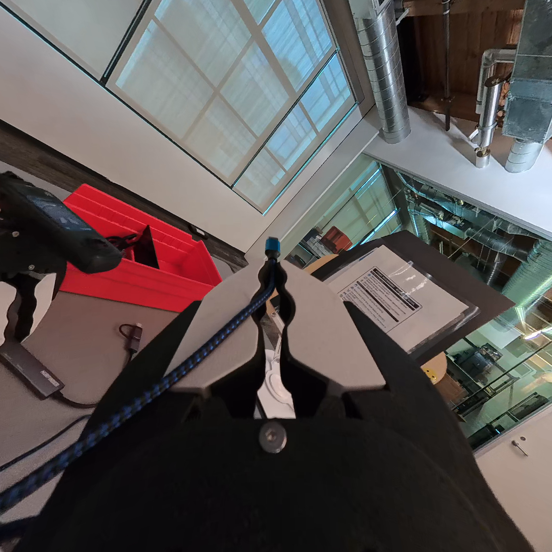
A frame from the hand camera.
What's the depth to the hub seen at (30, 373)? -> 0.263 meters
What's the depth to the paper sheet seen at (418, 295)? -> 0.456 meters
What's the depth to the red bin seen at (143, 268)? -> 0.393 meters
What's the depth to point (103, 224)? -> 0.500 meters
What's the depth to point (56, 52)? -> 1.764 meters
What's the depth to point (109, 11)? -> 1.810 meters
